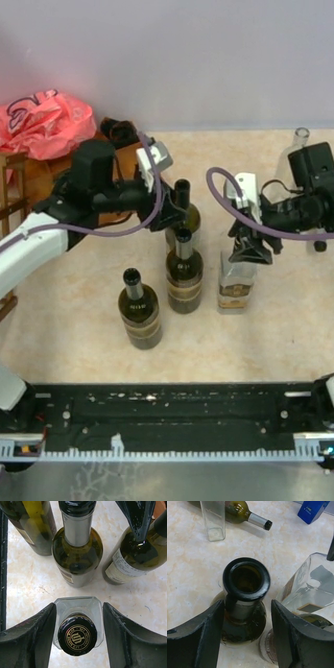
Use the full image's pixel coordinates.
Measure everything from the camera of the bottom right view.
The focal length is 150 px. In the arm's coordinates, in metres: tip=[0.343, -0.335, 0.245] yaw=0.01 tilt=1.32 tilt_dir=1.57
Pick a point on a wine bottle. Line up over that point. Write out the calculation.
Wine bottle: pixel (246, 579)
Spot straight below the gripper: (247, 604)
Gap right in the picture ≈ -0.003 m
Gap up in the picture ≈ 0.002 m
Picture right, in the arm's axes = (cos(yaw), sin(yaw)) = (cos(0.01), sin(0.01)) = (1.000, 0.010)
Picture up, in the arm's axes = (-sin(yaw), cos(yaw)) = (-0.010, 1.000)
Move = gap right × picture right + gap up × picture up = -0.003 × (1.000, 0.010) + 0.002 × (-0.010, 1.000) = (-0.003, 0.002) m
Goal = tip + move = (0.343, -0.335) + (-0.003, 0.002) = (0.340, -0.333) m
Length of the move = √((-0.003)² + 0.002²) = 0.004 m
Lined up already (within 0.02 m)? 0.004 < 0.02, so yes
